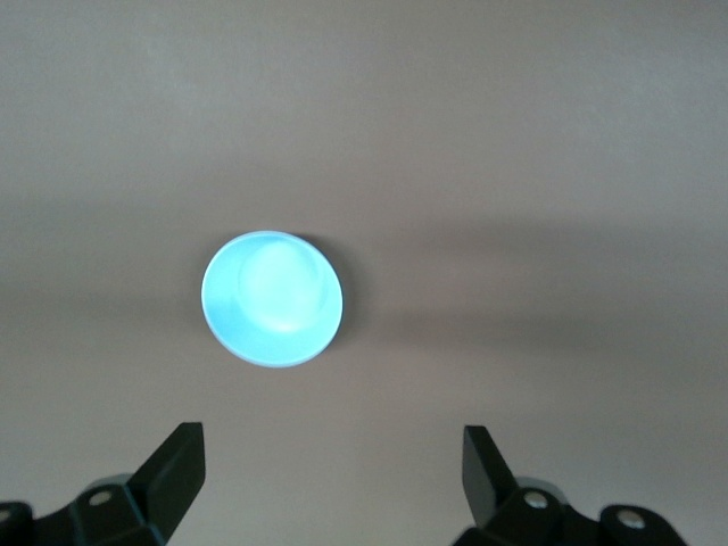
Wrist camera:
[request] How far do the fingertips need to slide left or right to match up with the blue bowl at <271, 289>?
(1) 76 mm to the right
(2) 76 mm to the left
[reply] (2) 76 mm to the left
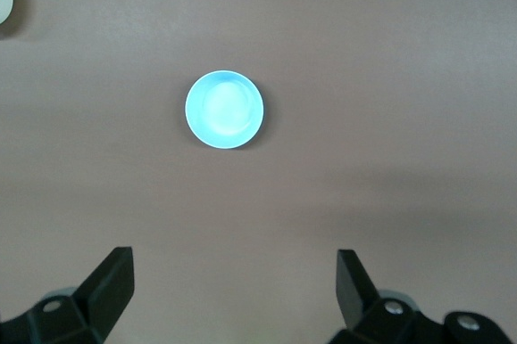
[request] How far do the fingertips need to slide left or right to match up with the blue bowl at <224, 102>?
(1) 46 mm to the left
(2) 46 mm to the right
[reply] (1) 46 mm to the left
